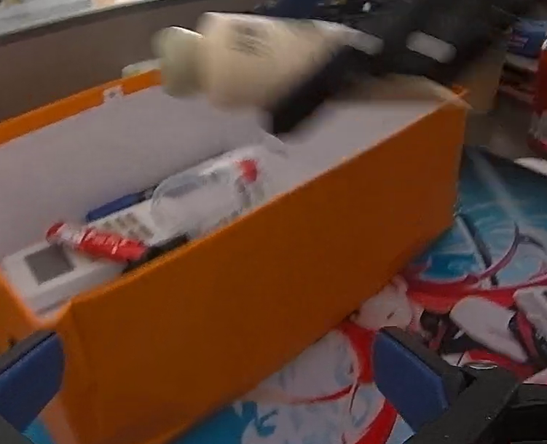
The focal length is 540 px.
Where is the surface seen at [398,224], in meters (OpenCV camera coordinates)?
(0.071, 0.002, 0.307)

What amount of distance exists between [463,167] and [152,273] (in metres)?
0.354

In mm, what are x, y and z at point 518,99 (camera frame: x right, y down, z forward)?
(295, -144, 601)

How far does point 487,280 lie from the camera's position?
1.105ft

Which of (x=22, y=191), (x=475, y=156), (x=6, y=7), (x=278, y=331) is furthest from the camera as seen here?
(x=475, y=156)

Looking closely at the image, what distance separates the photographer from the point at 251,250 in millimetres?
219

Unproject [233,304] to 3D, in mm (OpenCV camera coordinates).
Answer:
(-16, 34, 223)

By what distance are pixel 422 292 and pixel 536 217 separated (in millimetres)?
138

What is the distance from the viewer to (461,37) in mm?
164

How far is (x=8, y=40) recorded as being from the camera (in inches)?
16.95

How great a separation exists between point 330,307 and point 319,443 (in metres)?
0.074

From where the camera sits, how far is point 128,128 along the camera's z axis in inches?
14.72

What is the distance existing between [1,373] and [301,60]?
144 mm

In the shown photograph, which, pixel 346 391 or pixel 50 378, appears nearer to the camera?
pixel 50 378

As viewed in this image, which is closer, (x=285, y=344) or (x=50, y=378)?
(x=50, y=378)

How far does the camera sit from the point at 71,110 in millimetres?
337

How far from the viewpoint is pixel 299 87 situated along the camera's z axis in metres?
0.193

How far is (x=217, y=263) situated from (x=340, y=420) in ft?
0.357

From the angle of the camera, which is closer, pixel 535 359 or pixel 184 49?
pixel 184 49

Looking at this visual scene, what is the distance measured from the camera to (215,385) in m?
0.238

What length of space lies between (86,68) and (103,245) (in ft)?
0.768

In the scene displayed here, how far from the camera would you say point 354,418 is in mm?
254

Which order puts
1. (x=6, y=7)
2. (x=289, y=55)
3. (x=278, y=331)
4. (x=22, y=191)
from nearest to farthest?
1. (x=289, y=55)
2. (x=278, y=331)
3. (x=22, y=191)
4. (x=6, y=7)
